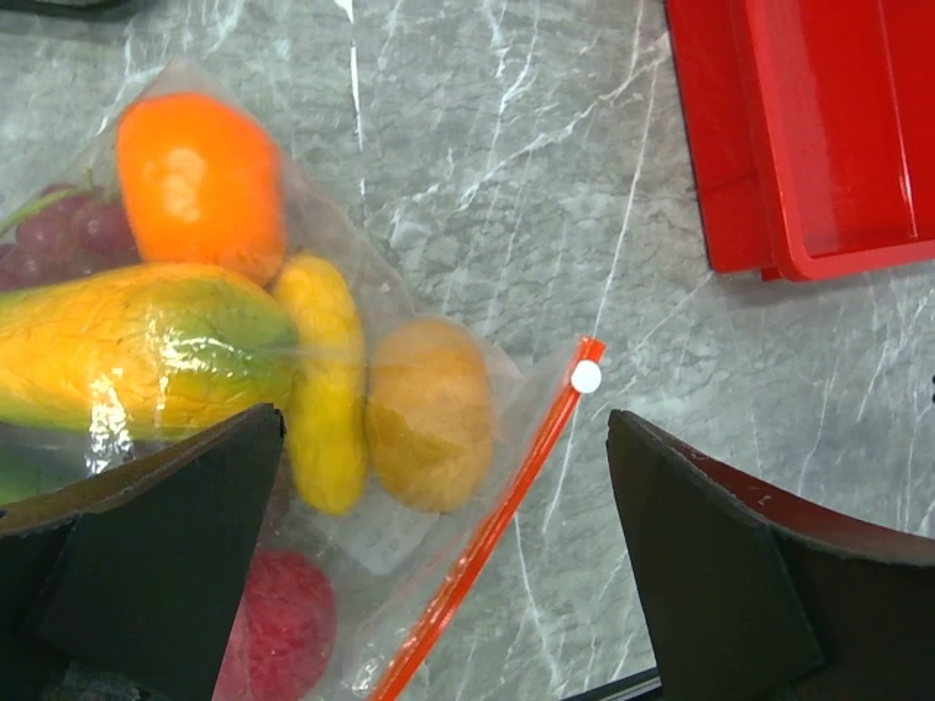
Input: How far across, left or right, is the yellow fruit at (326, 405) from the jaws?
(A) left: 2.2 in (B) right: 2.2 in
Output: A
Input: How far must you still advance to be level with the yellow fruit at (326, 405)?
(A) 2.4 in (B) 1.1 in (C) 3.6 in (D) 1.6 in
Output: A
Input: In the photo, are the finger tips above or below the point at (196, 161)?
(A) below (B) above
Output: A
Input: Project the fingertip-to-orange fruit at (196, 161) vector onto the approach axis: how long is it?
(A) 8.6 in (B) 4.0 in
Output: B
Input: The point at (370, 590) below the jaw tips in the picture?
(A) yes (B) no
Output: A
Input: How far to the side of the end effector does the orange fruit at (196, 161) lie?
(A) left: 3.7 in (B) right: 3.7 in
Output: A
